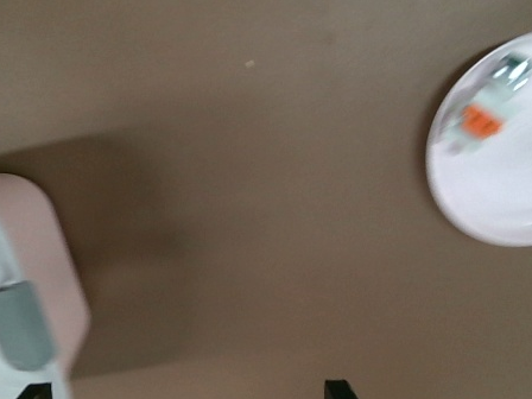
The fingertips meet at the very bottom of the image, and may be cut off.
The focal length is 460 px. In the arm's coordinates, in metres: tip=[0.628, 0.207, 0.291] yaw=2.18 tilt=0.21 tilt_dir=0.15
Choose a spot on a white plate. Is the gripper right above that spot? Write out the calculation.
White plate: at (519, 191)
Going straight down, the gripper lands at: (233, 194)
Error right in the picture ≈ 0.266 m
Error up in the picture ≈ 0.005 m
Picture right, in the arm's axes = (cos(yaw), sin(yaw)) = (cos(2.18), sin(2.18)) = (-0.572, 0.820)
Picture up, in the arm's axes = (-sin(yaw), cos(yaw)) = (-0.820, -0.572)
Move = error right * picture right + error up * picture up = 0.266 * (-0.572, 0.820) + 0.005 * (-0.820, -0.572) = (-0.156, 0.215) m
Goal = tip + move = (0.628, 0.207) + (-0.156, 0.215) = (0.472, 0.422) m
Length of the move = sqrt((-0.156)^2 + 0.215^2) = 0.266 m
Lined up (within 0.02 m)? 0.266 >= 0.02, so no
